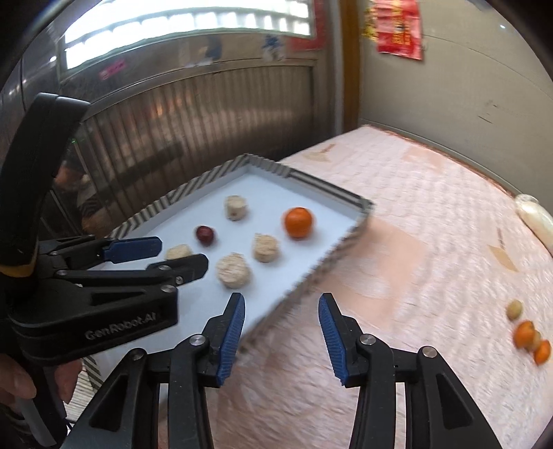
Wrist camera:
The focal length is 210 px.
When you look at this photo, can you tell me which of the two, the point at (444, 352) or the point at (231, 167), is positioned farther away from the camera that took it? Reply in plain English.
Answer:
That would be the point at (231, 167).
Tell me the distance between the camera and the point at (408, 135). (in cm) Reply in plain English.
Answer:
Roughly 57.8 centimeters from the viewpoint.
Can you tell how far the point at (190, 310) is from the camera (cm)? Reply in plain English.
Answer:
The point at (190, 310) sits about 18.2 centimeters away.
